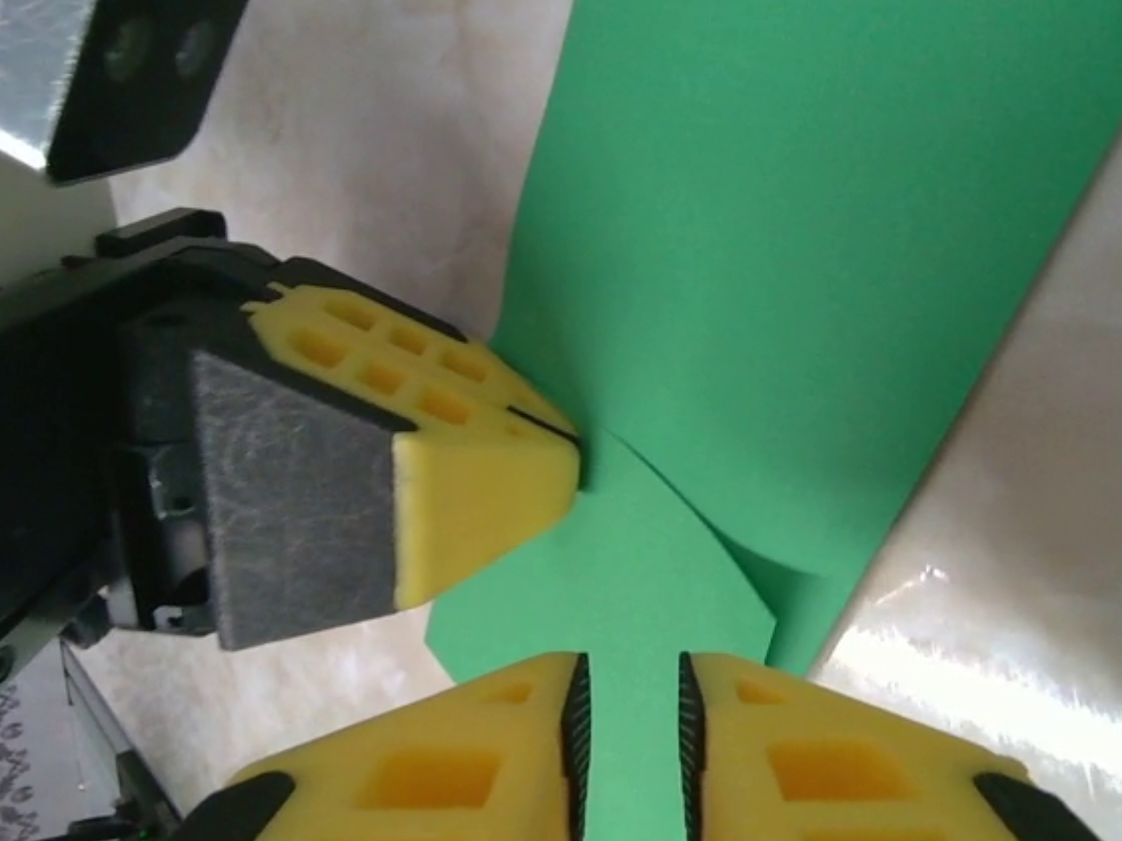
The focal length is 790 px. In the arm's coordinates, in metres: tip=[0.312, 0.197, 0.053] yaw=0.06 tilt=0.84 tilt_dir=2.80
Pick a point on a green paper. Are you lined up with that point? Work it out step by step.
Green paper: pixel (833, 124)
Spot straight below the gripper: (826, 591)
Gap right in the picture ~ 0.000 m
Gap up in the picture ~ 0.069 m
Picture right, in the arm's axes = (cos(yaw), sin(yaw)) = (cos(0.06), sin(0.06)) = (0.998, 0.060)
Picture up, in the arm's axes = (-sin(yaw), cos(yaw)) = (-0.060, 0.998)
Move = gap right * picture right + gap up * picture up = 0.000 * (0.998, 0.060) + 0.069 * (-0.060, 0.998) = (-0.004, 0.069) m
New position = tip + move = (0.312, 0.197) + (-0.004, 0.069) = (0.308, 0.266) m
Length of the move = sqrt((-0.004)**2 + 0.069**2) = 0.069 m
Lined up (within 0.02 m)? 0.069 >= 0.02, so no
